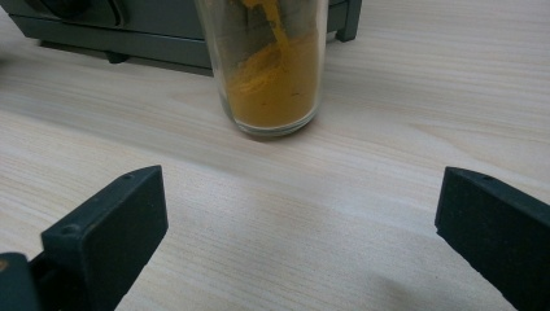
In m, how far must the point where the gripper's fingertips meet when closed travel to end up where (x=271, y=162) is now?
0.04

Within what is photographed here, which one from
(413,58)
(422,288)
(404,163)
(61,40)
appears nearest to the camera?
(422,288)

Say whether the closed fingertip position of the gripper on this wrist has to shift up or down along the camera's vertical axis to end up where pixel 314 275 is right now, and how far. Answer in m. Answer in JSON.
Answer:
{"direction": "down", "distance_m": 0.039}

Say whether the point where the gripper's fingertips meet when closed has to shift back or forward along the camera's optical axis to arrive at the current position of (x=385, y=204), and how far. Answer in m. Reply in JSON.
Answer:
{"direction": "forward", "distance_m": 0.018}

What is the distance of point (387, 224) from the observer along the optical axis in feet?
0.41

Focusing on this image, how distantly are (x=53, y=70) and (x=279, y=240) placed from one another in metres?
0.24

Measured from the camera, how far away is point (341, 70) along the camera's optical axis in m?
0.20

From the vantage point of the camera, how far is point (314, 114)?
0.534ft

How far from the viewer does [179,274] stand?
11.4cm

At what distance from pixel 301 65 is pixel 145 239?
0.10 meters

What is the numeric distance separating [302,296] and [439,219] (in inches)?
2.20

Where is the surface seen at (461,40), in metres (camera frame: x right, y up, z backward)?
(0.149, 0.092, -0.223)

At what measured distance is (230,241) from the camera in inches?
4.82

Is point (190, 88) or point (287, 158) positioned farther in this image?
point (190, 88)

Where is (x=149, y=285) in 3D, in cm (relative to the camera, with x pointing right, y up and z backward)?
(-5.0, -5.2, -11.2)

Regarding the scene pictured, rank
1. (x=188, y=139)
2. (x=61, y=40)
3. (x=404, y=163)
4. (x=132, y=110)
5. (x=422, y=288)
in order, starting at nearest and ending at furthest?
(x=422, y=288), (x=404, y=163), (x=188, y=139), (x=132, y=110), (x=61, y=40)

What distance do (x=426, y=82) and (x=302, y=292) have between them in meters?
0.16

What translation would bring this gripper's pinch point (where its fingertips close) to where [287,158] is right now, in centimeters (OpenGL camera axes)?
(-0.2, 0.7, -4.0)

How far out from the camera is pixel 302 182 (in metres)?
0.14

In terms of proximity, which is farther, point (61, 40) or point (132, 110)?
point (61, 40)

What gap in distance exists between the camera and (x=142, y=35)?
20.0cm

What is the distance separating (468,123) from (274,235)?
130 millimetres

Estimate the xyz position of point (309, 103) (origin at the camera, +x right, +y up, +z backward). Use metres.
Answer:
(0.019, 0.029, -0.151)

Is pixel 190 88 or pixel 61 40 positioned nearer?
pixel 190 88

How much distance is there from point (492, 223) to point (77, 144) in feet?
0.66

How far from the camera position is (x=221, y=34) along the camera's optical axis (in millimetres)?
123

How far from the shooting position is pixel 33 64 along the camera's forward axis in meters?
0.24
